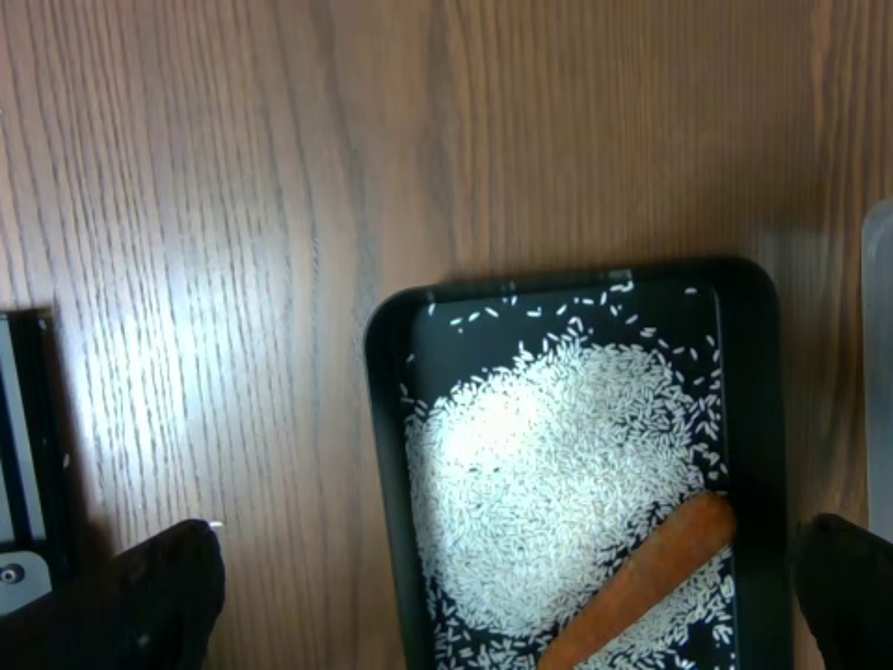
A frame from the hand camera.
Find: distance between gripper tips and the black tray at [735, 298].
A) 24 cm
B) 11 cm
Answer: A) 24 cm
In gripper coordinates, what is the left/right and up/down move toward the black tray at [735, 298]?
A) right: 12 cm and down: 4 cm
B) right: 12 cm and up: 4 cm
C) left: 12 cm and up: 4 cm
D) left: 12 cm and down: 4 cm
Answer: A) right: 12 cm and down: 4 cm
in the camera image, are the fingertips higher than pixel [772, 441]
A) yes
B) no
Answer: B) no
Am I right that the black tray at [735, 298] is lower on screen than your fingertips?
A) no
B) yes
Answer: A) no
